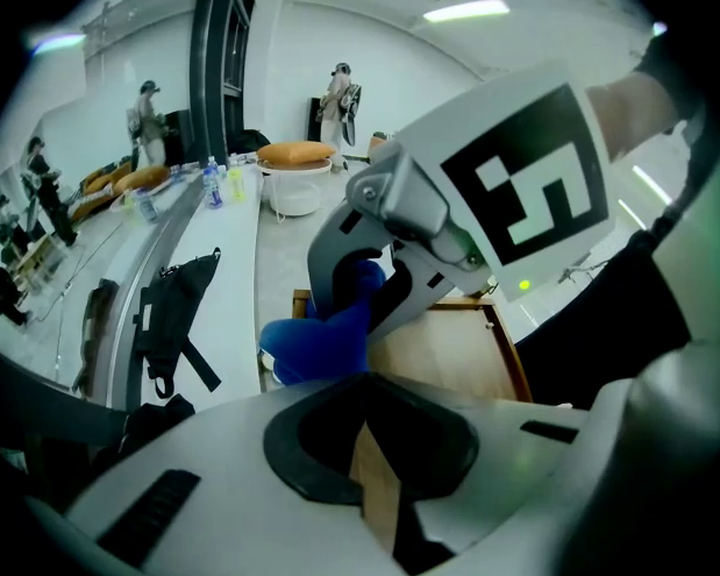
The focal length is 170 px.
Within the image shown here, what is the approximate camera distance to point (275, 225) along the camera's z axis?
129.9 centimetres

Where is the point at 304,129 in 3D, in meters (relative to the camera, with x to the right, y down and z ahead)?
(-0.859, -2.430, 2.092)

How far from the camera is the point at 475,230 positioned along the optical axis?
7.1 cm

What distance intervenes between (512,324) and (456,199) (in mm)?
1681

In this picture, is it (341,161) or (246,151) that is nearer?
(246,151)

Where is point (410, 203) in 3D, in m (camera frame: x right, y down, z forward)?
(0.021, -0.037, 0.070)

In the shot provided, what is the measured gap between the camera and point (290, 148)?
0.993m

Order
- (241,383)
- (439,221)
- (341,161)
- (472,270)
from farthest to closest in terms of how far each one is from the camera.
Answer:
(341,161), (241,383), (472,270), (439,221)

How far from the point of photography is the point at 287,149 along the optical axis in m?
0.986

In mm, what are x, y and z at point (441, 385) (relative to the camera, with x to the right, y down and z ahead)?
(87, 105, 163)

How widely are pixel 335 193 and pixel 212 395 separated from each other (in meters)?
2.030

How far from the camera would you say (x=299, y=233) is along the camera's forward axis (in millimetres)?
1293

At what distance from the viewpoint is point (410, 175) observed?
0.212 ft

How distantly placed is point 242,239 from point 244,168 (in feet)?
3.284

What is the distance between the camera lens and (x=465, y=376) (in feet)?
0.576

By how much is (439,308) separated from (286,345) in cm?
18.9

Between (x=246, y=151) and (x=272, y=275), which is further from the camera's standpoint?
(x=246, y=151)

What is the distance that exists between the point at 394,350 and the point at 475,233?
0.140 metres

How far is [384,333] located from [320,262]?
0.255ft

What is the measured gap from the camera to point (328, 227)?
111mm

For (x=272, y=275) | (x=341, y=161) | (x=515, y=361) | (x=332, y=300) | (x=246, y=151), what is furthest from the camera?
(x=341, y=161)

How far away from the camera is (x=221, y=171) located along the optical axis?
25.25 inches

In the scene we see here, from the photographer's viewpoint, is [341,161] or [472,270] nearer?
[472,270]
